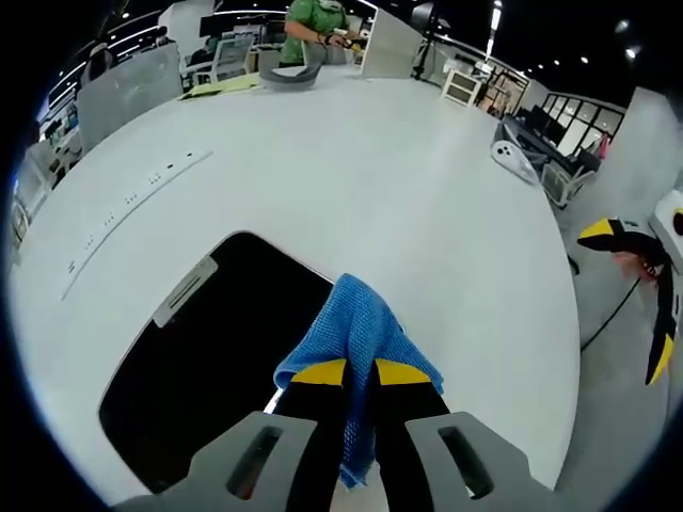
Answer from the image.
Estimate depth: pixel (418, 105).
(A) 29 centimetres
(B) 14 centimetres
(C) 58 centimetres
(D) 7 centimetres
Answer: C
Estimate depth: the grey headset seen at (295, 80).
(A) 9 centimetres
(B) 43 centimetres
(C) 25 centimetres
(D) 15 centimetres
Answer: B
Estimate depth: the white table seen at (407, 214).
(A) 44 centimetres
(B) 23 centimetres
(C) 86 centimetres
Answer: B
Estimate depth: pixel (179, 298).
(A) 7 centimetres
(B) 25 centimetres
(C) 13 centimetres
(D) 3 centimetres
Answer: C
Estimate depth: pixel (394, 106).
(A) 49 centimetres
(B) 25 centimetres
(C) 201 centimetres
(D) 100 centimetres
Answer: A
